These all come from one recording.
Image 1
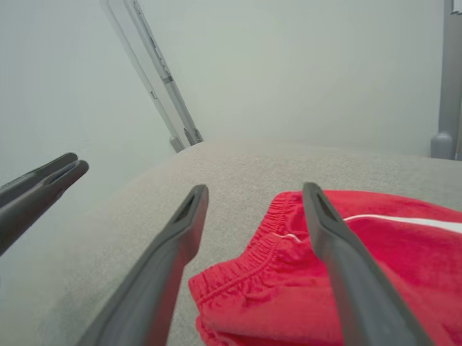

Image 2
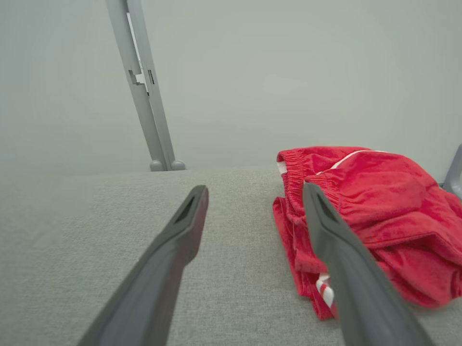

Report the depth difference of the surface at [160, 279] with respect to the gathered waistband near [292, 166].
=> -178 millimetres.
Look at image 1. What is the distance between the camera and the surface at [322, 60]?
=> 560 millimetres.
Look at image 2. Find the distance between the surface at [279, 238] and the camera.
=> 255 millimetres.
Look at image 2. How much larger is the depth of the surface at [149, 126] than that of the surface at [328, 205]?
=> 616 millimetres.
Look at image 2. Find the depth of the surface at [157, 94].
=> 649 millimetres.
